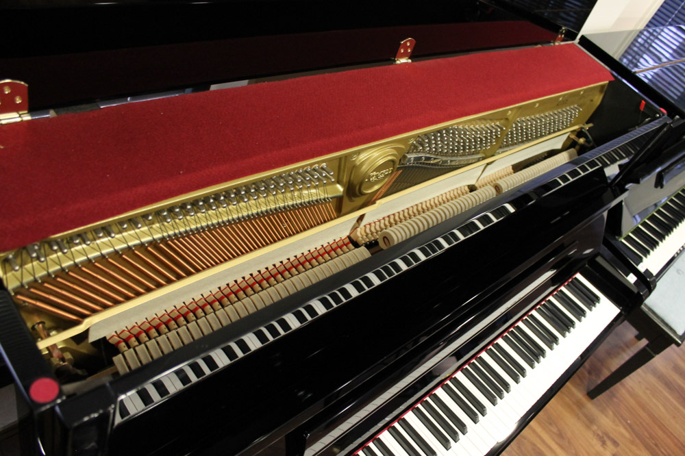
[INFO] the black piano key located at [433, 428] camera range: 31.4 inches
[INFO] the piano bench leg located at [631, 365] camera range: 50.3 inches
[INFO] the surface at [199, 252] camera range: 26.9 inches
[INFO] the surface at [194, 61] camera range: 26.3 inches
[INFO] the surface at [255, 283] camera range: 29.9 inches
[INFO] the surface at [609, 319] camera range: 41.9 inches
